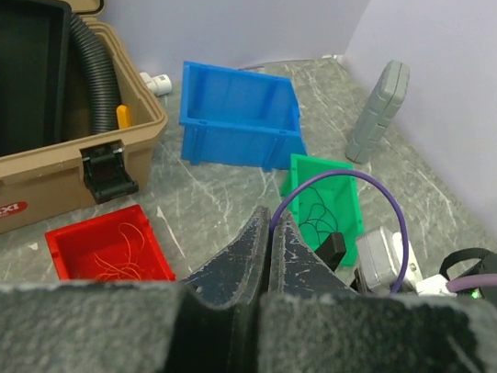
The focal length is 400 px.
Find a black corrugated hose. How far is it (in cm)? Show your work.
Location: (95, 59)
Edge pixels: (83, 74), (113, 67)
Size in the image = sqrt((113 - 83)**2 + (74 - 67)**2) = 31 px
Actual size ~ 4.3 cm
Distance = focal length * actual size / size in the image = 400 * 4.3 / 31 = 55.5 cm
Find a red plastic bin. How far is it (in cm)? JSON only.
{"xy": [100, 250], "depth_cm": 56.8}
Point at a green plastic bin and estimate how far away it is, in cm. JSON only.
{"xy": [324, 209], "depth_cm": 74.5}
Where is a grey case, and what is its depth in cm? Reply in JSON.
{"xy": [387, 97], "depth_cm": 71.6}
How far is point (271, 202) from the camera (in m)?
0.72
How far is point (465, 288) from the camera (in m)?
0.29
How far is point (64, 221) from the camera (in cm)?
58.3
